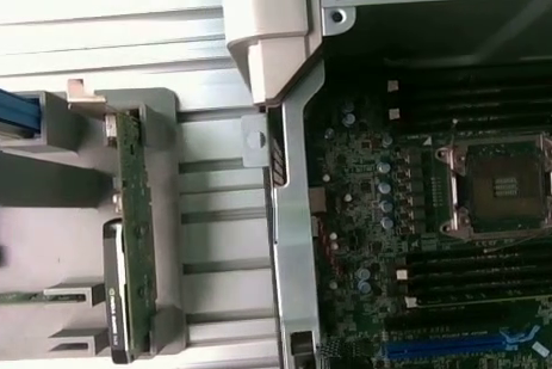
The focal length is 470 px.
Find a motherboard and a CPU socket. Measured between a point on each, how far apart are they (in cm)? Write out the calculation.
Motherboard: pixel (502, 216), depth ≈ 35.2 cm
CPU socket: pixel (502, 178), depth ≈ 35.2 cm
Offset across the image ≈ 2.9 cm
Depth offset = 35.2 - 35.2 = 0.0 cm
Distance = √(offset across the image² + depth offset²) = √(2.9² + 0.0²) = 2.9 cm
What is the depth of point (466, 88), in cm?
34.9
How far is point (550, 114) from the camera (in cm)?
35.1
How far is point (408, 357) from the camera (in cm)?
35.3
